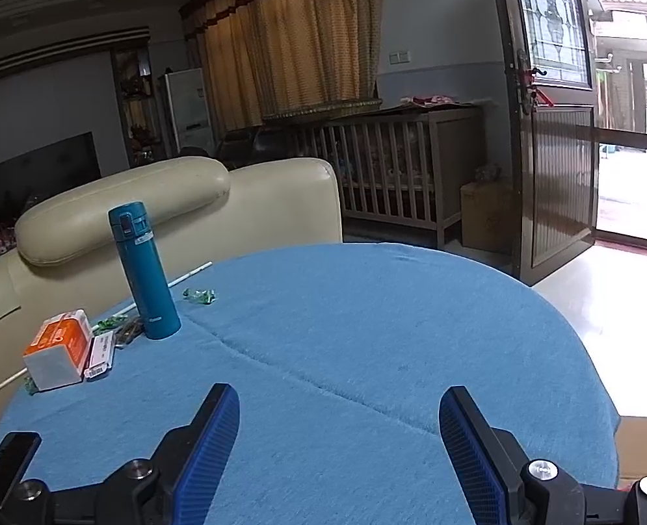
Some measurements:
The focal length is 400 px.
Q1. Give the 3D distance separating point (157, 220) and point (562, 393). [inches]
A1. ~32.7 in

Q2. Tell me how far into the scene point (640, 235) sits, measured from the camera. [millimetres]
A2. ~1985 mm

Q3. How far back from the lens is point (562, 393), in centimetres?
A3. ~36.7 cm

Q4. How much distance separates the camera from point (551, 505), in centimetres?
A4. ~5.8 cm

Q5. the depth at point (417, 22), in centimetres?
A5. ~244.9 cm

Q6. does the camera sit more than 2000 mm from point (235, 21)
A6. yes

